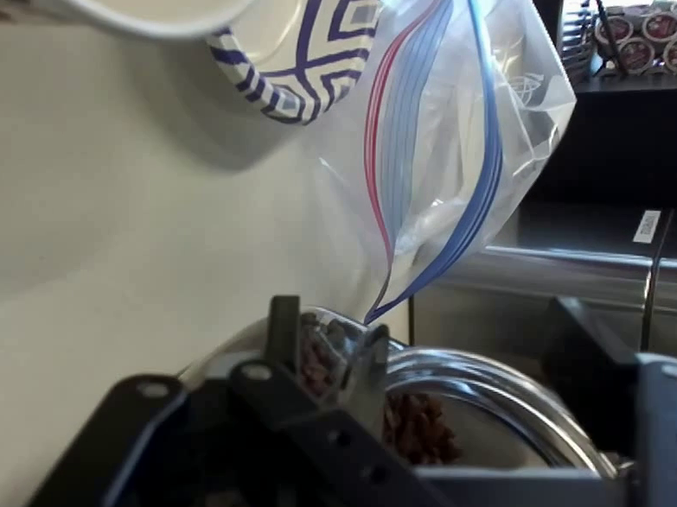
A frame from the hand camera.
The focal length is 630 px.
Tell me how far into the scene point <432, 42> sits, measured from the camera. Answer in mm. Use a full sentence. The camera's distance to point <432, 42> comes out to 333 millimetres.
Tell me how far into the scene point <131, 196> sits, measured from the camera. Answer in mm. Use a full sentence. The camera's distance to point <131, 196> comes out to 247 millimetres.
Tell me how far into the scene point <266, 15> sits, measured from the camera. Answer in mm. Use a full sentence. The camera's distance to point <266, 15> comes out to 310 millimetres.
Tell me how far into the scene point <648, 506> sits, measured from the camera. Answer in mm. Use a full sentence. The camera's distance to point <648, 506> comes out to 80 millimetres.
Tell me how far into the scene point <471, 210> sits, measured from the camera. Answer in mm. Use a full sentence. The camera's distance to point <471, 210> comes out to 346 millimetres.
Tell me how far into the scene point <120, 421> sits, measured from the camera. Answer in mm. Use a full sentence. The camera's distance to point <120, 421> comes out to 102 millimetres.
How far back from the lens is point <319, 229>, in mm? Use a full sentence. Relative to the camera, point <319, 229> sits at a depth of 373 millimetres.
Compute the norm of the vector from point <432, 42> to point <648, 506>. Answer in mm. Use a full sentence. Going straight from point <432, 42> to point <648, 506> covers 290 millimetres.
